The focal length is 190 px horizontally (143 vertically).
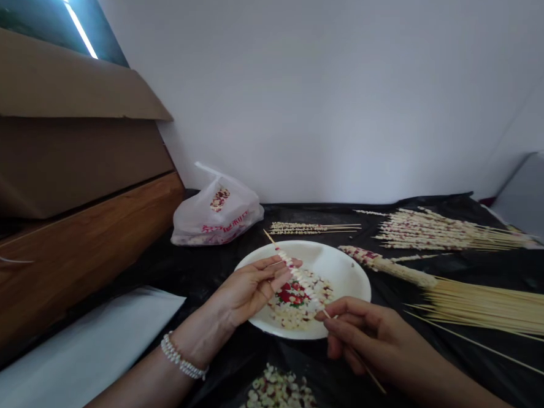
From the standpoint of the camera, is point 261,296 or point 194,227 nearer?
point 261,296

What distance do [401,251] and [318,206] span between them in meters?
0.295

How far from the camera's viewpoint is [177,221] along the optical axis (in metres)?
0.449

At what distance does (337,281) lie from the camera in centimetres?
34.0

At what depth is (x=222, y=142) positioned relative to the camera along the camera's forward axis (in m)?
0.608

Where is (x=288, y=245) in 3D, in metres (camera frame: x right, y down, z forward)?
(0.034, 0.116, 0.403)

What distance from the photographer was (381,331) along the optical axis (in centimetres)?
17.9

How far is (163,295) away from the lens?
335 millimetres

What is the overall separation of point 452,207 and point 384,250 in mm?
320

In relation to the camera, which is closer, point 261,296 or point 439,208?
point 261,296

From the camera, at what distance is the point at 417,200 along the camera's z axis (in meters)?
0.601

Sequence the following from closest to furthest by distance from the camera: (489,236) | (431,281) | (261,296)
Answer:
(261,296) → (431,281) → (489,236)

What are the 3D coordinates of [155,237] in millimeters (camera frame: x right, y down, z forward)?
(-328, 126, 528)

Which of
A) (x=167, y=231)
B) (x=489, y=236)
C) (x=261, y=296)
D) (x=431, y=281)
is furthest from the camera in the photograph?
(x=167, y=231)

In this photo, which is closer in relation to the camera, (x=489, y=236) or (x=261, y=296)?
(x=261, y=296)

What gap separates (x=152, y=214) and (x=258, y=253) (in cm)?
34.9

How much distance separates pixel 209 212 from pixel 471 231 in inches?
23.24

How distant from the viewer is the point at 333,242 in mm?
474

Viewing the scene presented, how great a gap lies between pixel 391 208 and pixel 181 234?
2.042 ft

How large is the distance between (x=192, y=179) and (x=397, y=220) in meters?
0.644

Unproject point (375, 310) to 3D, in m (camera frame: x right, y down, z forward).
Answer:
(0.106, 0.145, 0.193)

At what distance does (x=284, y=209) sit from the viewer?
0.654m

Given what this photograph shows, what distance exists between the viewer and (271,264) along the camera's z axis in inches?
12.54
